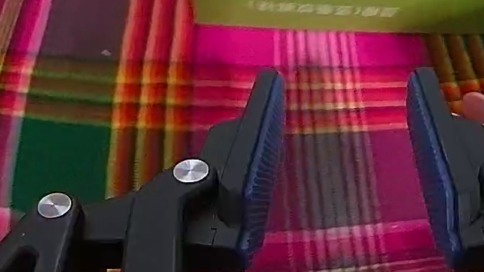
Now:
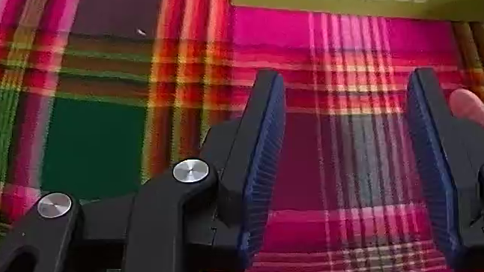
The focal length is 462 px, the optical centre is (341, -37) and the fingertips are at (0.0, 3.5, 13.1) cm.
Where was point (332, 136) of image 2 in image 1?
[297, 155]
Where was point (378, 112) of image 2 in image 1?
[345, 130]
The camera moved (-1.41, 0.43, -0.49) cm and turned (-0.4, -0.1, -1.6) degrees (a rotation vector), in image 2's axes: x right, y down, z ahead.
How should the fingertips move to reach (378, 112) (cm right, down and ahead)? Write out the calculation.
In image 1: (345, 130)
Lens distortion: small
Corrected for the turn = (345, 130) rotated by (0.4, 0.1, 1.6) degrees = (341, 126)
Parallax in x = 341 - 378 = -37 px
Pixels from centre = 341 - 341 = 0 px
Depth = (focal length * move right - pixels from centre * move ahead) / parallax = (462 * (-1.41) - 0 * (-0.49)) / (-37) = (-651.42 - 0) / (-37) = -651.42 / (-37) = 17.6 cm
Right of the camera: about 1.5 cm
Down from the camera: about 5.9 cm
From the fingertips = (right, down, depth) - fingertips = (1.5, 5.9, 17.6) - (0.0, 3.5, 13.1) = (1.5, 2.4, 4.5) cm
Between the fingers? no
